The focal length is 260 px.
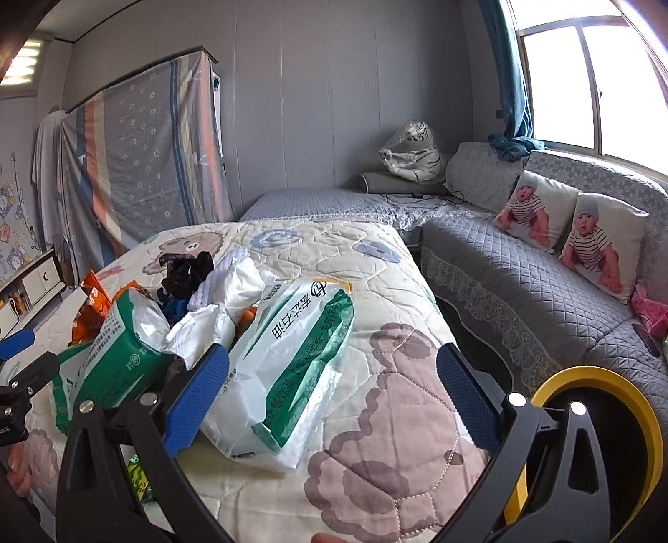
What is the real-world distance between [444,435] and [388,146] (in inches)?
75.05

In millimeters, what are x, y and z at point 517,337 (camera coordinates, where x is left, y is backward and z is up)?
(-513, -566, -183)

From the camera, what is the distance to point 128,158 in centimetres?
122.1

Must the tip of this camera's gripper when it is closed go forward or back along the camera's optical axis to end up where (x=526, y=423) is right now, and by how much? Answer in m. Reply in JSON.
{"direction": "back", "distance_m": 0.080}

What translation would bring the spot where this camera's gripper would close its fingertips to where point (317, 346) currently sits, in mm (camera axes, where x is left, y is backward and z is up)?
(13, -59, -20)

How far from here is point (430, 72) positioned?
1.66 meters

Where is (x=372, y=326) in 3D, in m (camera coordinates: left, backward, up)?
(-0.040, -0.261, -0.057)

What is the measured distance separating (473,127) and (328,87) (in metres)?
1.40

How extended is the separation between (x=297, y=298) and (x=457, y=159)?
206.8 cm

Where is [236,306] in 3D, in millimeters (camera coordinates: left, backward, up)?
(91, -228, -33)

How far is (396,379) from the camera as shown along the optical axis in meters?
0.20

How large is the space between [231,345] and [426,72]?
8.217 ft

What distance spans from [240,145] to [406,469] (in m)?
2.18

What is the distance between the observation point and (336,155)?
194.3 centimetres

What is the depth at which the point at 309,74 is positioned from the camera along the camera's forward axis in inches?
63.23

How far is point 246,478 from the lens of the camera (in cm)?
11.7

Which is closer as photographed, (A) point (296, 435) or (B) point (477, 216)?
(A) point (296, 435)

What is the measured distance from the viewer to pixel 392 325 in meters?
0.26

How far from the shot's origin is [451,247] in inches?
37.84

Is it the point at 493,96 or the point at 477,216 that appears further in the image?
the point at 493,96

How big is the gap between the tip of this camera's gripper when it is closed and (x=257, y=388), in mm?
63

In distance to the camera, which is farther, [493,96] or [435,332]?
[493,96]

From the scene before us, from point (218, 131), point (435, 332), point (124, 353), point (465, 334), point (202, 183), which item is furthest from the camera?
point (218, 131)

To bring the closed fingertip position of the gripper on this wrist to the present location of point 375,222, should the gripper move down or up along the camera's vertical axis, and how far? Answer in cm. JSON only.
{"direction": "up", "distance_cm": 15.4}

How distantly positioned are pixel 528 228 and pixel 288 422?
3.931 feet

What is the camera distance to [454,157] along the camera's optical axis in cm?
179.4

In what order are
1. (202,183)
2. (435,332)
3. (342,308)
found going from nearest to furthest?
(342,308) → (435,332) → (202,183)
